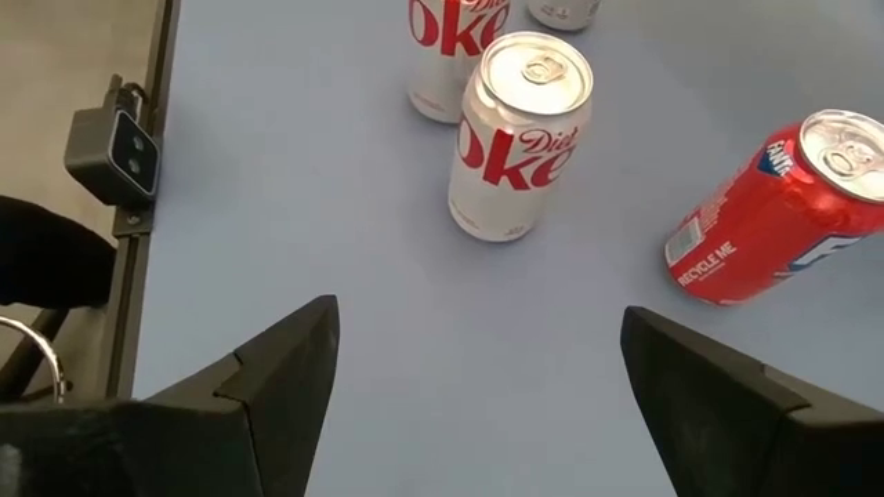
Nudge the red Fanta can near (796, 207) a little leftward in the picture: are the Diet Coke can near (529, 89) and the red Fanta can near (796, 207) then closer together or further apart? closer together
If every pixel's x were replaced by width minus x, which side would the red Fanta can near (796, 207) land on, left or right? left
